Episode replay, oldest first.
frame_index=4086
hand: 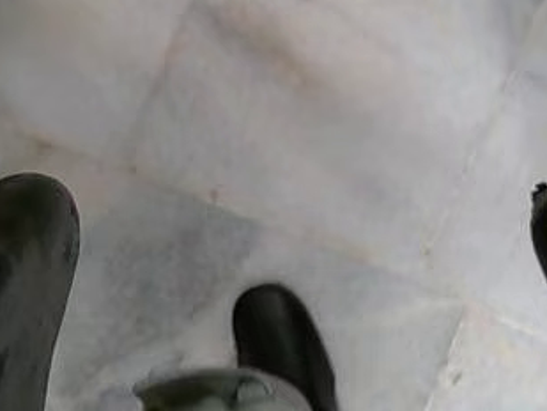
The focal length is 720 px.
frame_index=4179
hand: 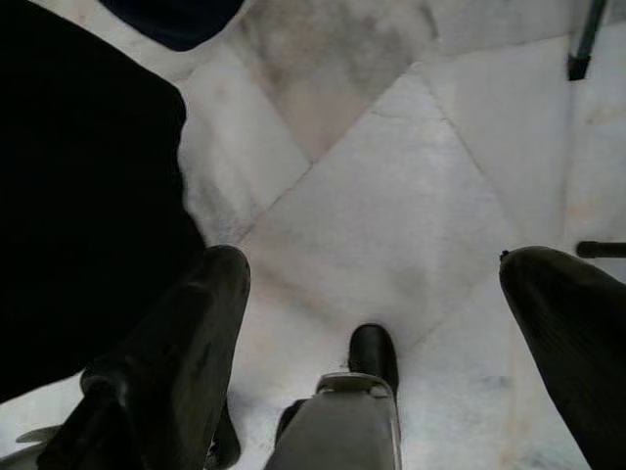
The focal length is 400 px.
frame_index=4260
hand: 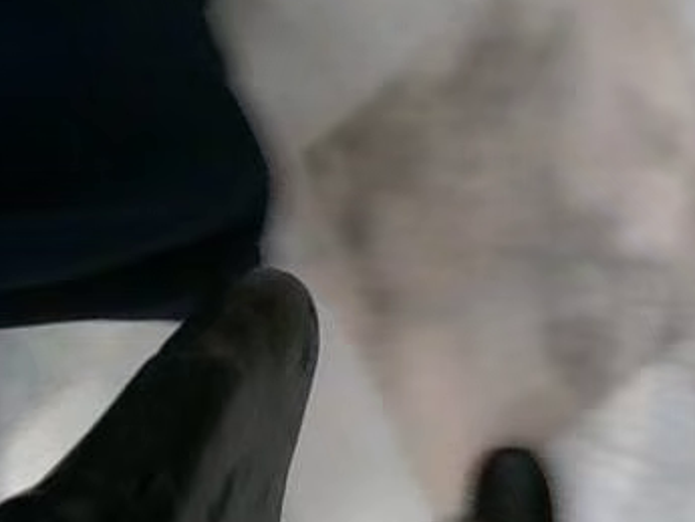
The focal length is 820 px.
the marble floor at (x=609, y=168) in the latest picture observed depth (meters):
0.598
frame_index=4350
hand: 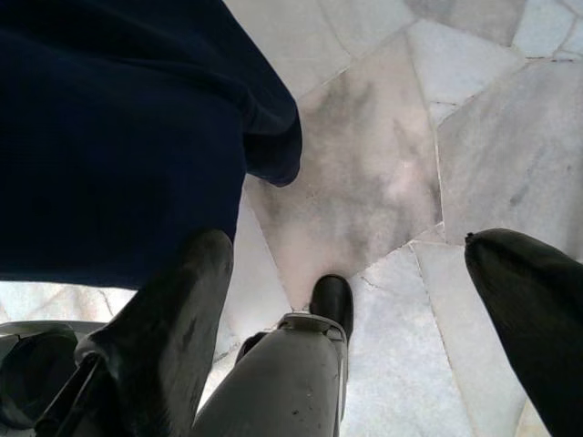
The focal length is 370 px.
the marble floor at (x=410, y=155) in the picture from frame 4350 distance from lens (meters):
0.605
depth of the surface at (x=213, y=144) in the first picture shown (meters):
0.623
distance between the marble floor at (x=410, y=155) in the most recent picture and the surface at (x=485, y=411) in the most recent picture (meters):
0.421
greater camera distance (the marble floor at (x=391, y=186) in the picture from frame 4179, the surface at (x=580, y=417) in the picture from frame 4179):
marble floor at (x=391, y=186) in the picture from frame 4179
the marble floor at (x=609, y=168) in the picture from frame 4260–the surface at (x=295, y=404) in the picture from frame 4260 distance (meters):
0.553
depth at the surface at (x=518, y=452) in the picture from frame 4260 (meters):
0.602
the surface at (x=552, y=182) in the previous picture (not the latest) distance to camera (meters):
0.609
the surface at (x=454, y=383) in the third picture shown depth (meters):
0.620
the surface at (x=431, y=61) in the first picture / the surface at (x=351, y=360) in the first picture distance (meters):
0.259
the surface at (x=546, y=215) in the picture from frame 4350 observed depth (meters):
0.568
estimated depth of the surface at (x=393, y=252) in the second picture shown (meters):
0.616
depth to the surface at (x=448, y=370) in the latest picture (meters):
0.579
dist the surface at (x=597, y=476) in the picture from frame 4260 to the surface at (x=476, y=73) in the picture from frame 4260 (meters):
0.323
